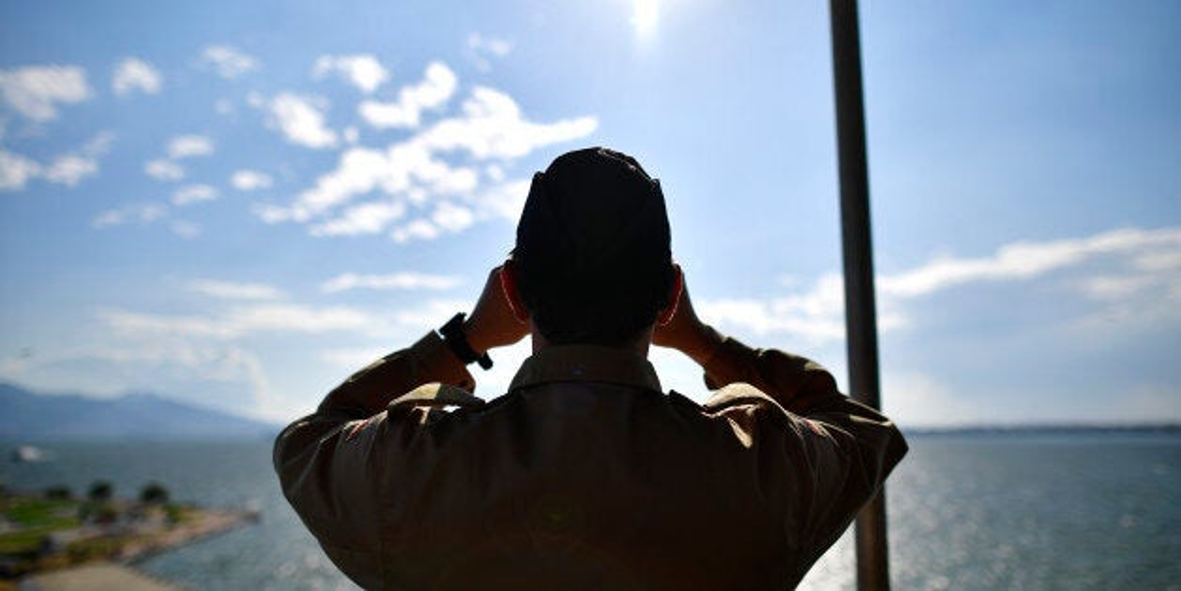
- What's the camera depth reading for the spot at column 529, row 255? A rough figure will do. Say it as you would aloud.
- One thousand forty-two millimetres.
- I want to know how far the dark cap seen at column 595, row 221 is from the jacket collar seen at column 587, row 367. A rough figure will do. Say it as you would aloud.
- One hundred sixty-six millimetres.
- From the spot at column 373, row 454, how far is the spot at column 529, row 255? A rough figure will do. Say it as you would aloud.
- Two hundred eighty millimetres.
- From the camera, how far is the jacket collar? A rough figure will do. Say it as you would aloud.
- One thousand twenty-four millimetres.
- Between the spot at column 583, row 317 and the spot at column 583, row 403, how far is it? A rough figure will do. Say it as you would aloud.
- One hundred eleven millimetres.
